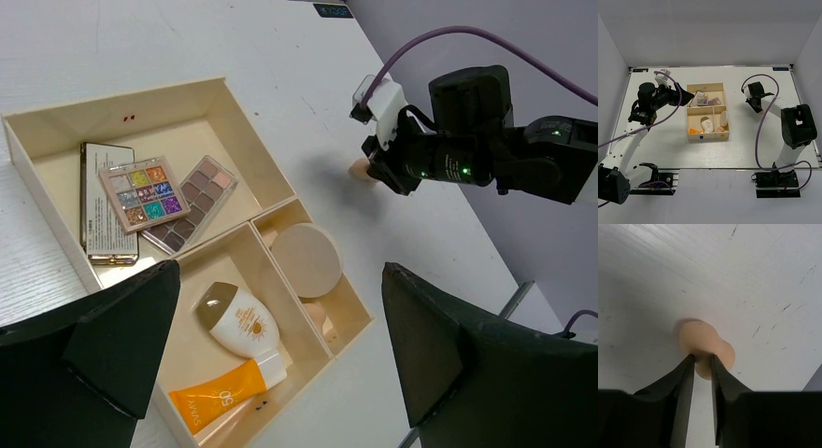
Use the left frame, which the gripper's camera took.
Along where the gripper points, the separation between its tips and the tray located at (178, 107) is 29.3 cm.
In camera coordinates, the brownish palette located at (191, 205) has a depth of 41.5 cm.
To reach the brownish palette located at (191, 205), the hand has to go left.
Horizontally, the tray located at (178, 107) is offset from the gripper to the left.
